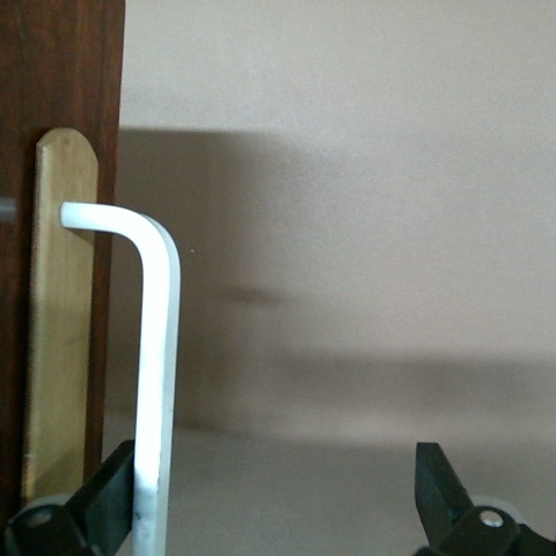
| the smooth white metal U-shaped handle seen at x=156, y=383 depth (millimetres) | 128 |
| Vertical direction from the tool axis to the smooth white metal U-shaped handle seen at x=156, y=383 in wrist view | up |
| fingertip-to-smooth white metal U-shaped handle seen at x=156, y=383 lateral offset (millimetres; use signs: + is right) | -34 |
